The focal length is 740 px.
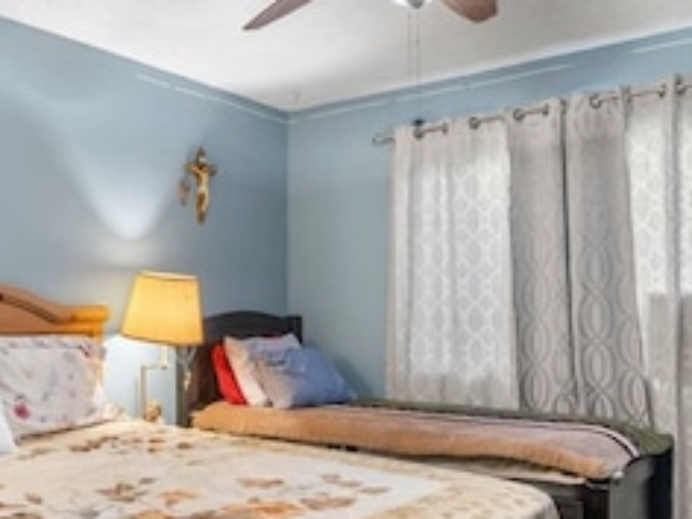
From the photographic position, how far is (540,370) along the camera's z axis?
3928mm

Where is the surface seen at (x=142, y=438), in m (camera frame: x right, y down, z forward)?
(-0.75, 0.65, 2.57)

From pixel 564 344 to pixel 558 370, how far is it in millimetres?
132

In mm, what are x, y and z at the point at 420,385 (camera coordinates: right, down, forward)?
(357, 703, 4232)

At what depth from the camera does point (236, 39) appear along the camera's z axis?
348 centimetres

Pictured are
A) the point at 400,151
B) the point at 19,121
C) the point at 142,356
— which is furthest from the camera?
the point at 400,151

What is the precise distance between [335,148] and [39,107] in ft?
6.63

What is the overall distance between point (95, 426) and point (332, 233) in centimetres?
231

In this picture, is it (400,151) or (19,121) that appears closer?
(19,121)

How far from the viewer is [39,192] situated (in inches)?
124

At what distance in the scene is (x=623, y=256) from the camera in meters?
3.77

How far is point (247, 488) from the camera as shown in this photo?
6.48 ft

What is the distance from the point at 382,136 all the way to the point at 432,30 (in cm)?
94

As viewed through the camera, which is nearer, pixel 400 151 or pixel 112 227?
pixel 112 227

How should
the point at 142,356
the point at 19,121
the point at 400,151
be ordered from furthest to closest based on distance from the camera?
the point at 400,151 > the point at 142,356 > the point at 19,121

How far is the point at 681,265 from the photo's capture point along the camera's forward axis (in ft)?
12.2

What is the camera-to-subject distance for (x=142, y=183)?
3.72 m

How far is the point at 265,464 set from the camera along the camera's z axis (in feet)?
7.43

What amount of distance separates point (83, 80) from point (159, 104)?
20.7 inches

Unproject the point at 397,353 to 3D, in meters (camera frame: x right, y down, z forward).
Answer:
(0.24, 0.54, 4.32)

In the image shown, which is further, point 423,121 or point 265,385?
point 423,121

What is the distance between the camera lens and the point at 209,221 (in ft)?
13.7

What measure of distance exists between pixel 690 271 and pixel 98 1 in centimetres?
283
